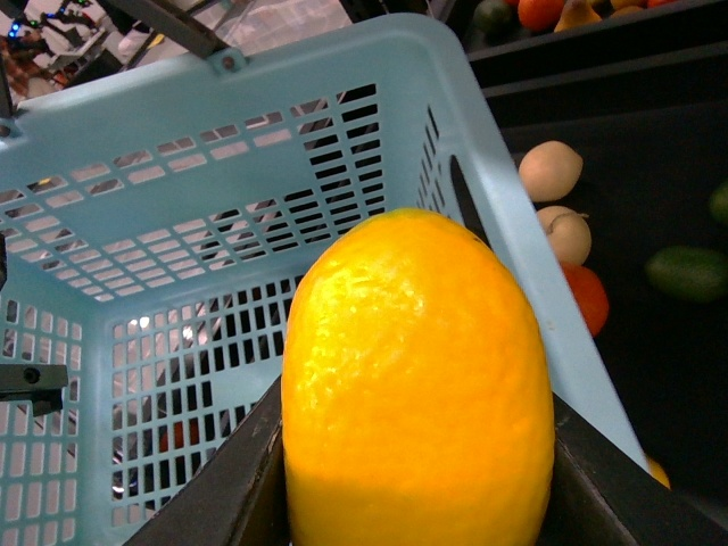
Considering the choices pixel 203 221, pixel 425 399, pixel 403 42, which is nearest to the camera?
pixel 425 399

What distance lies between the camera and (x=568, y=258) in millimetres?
507

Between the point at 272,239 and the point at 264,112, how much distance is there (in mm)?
145

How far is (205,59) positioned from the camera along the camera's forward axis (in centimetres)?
23.7

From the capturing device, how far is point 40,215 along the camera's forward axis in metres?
0.29

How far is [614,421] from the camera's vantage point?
0.509 ft

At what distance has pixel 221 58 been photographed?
0.781 feet

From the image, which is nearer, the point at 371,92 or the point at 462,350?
the point at 462,350

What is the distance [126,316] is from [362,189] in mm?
239

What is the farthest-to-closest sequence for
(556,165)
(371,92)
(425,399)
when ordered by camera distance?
1. (556,165)
2. (371,92)
3. (425,399)

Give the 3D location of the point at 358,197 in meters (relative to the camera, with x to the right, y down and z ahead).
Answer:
(-0.004, -0.062, 0.345)

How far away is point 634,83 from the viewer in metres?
0.60

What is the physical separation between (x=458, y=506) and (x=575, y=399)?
11.5cm

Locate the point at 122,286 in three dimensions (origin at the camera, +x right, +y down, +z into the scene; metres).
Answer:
(-0.207, 0.006, 0.385)

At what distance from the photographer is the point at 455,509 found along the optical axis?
0.06 m

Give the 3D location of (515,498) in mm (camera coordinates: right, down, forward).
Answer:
(22, 32, 65)

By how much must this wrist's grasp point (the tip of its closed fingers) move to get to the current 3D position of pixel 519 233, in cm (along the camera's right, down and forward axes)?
(5.7, -4.1, 8.8)

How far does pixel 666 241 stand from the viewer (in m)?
0.52

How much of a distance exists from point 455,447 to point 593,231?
58.2 cm

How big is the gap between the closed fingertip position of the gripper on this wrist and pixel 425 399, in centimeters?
3.6

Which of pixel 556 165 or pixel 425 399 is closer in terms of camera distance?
pixel 425 399

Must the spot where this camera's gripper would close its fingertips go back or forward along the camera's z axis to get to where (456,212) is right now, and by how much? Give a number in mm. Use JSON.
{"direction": "forward", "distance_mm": 149}

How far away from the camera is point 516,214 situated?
19.2 centimetres

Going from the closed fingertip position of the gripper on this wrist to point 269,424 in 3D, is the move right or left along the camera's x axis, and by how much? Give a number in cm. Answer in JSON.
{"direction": "left", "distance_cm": 2.3}

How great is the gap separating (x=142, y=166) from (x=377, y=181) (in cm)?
15.5

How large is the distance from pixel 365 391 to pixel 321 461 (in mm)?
12

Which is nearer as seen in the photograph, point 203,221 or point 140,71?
point 140,71
